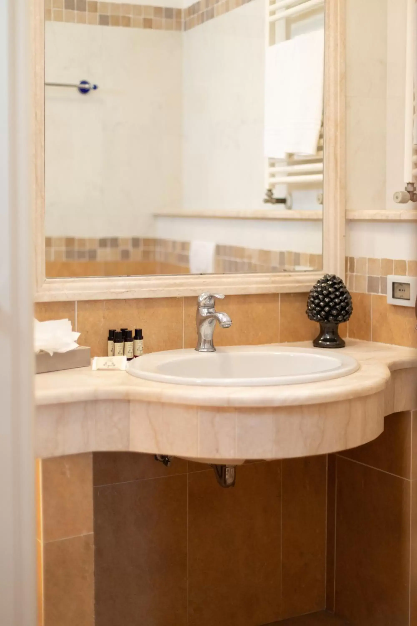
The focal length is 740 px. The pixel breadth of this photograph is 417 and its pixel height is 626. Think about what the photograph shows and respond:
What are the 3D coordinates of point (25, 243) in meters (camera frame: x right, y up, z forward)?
(-0.15, 0.06, 0.60)

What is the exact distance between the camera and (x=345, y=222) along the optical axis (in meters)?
1.98

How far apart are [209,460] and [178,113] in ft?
2.61

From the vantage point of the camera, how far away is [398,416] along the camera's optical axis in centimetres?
181

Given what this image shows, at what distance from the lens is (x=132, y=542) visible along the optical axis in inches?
70.5

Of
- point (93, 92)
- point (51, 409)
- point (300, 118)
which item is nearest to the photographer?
point (51, 409)

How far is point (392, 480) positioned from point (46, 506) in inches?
35.8

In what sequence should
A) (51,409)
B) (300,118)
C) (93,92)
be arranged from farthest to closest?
(300,118)
(93,92)
(51,409)

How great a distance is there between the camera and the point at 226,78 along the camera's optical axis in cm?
176

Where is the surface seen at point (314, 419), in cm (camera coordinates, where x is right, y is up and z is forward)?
(20, -20, 138)

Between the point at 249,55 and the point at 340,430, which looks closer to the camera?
the point at 340,430

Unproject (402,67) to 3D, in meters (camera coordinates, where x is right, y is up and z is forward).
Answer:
(0.49, 0.62, 1.86)

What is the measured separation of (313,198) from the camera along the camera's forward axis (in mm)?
1940

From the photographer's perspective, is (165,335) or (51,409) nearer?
(51,409)

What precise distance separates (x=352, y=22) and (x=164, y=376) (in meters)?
1.11

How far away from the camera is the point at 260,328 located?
1895mm

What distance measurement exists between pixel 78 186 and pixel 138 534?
847mm

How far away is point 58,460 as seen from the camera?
1.36 metres

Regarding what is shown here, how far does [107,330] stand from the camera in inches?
67.0

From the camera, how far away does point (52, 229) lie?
1592mm

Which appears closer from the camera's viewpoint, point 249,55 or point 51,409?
point 51,409

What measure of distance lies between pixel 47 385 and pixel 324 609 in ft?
3.86

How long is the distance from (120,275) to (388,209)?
747mm
